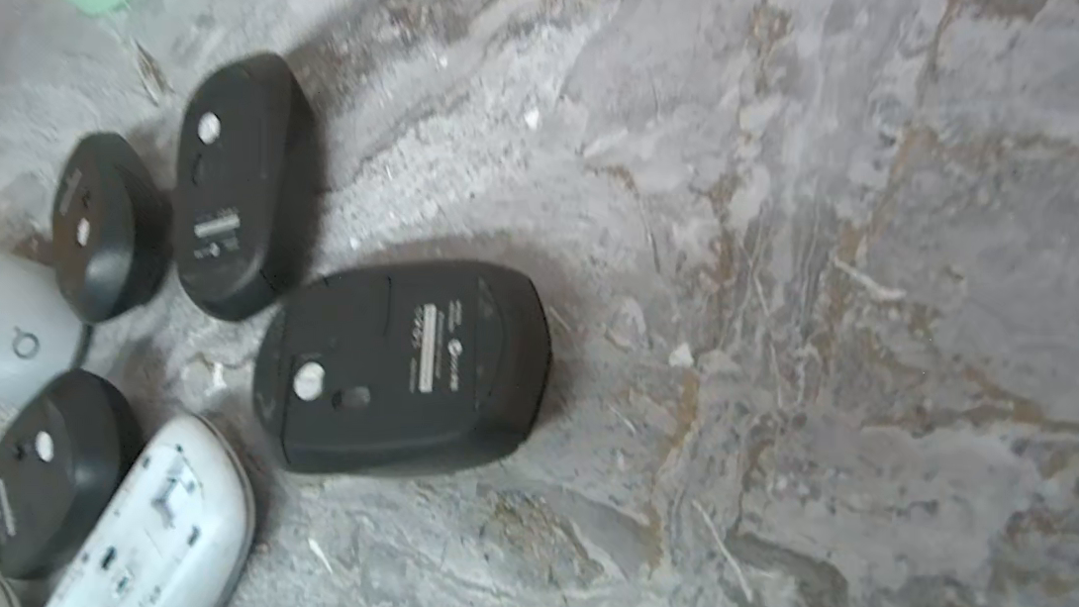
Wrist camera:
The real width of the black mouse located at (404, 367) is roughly 0.056 m.
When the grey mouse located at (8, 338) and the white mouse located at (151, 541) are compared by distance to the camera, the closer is the white mouse.
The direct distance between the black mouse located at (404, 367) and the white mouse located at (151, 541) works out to 0.116 m.
